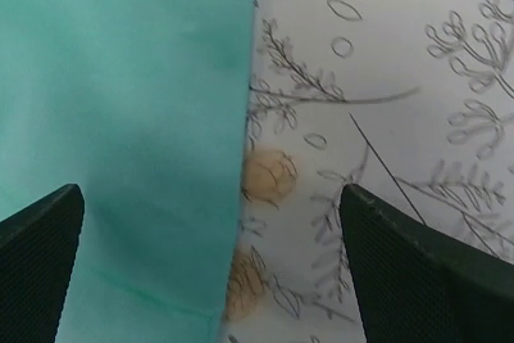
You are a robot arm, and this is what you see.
Measured from the fingertips, the teal cloth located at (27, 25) is 9 cm away.
